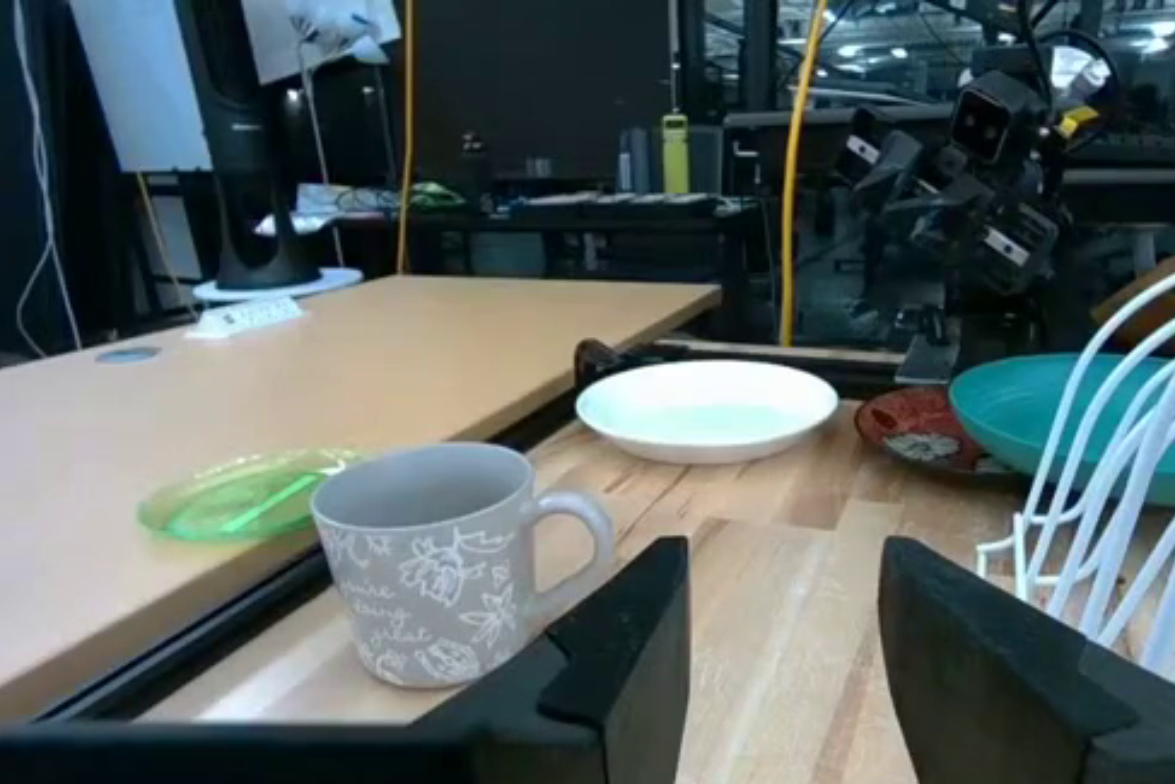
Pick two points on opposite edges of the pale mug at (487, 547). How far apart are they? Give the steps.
True size ≈ 12.5 cm
Opposite edges: (344, 595), (603, 509)
Apparent size = √((603 - 344)² + (595 - 509)²) = 273 px
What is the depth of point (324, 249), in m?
2.323
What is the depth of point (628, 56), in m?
2.685
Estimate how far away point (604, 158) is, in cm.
271.9
